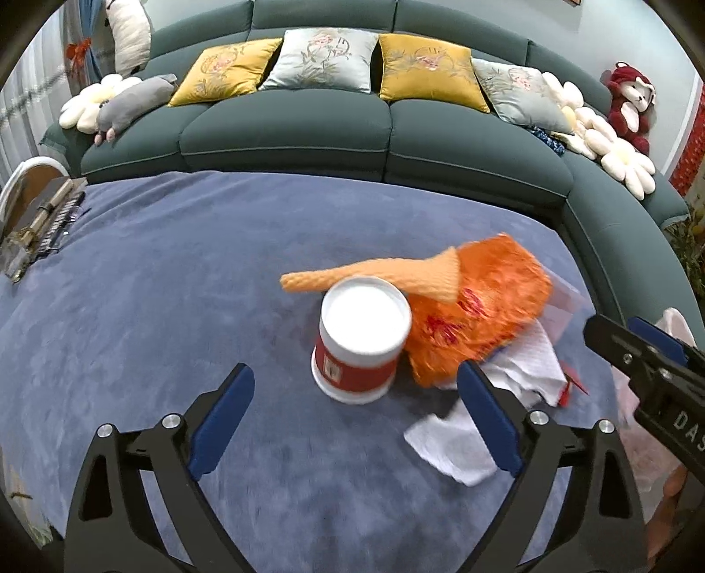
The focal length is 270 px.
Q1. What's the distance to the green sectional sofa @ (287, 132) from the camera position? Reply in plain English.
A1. Maybe 69.6 cm.

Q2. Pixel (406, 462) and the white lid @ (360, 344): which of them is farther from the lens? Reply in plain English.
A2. Pixel (406, 462) is farther.

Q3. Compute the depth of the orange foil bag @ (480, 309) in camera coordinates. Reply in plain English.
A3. It's about 19.1 cm away.

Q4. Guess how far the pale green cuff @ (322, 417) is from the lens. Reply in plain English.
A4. This photo doesn't show any pale green cuff.

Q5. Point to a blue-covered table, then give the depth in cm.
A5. (176, 273), 25.8 cm

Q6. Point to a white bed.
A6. I can't tell, because I don't see any white bed.

